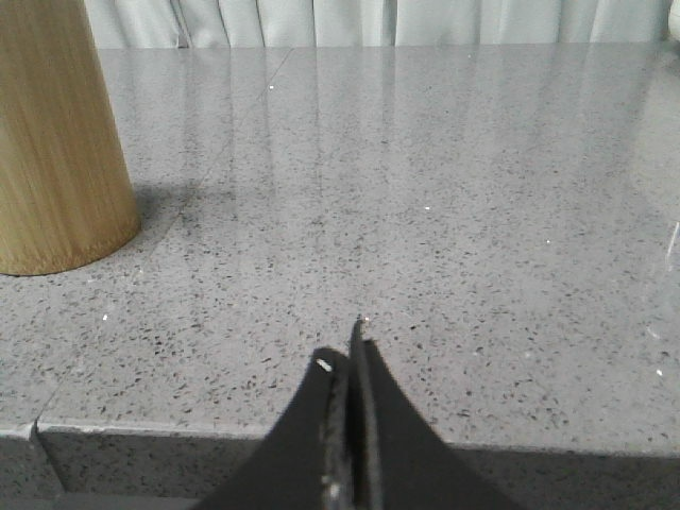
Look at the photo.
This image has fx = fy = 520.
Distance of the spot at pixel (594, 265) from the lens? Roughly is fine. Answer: 10 in from the camera.
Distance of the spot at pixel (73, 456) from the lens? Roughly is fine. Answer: 7 in from the camera.
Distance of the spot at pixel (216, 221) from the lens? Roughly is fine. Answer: 12 in from the camera.
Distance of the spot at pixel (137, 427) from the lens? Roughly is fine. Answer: 7 in from the camera.
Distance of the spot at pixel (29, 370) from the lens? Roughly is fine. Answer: 8 in from the camera.
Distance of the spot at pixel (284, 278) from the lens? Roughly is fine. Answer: 10 in from the camera.
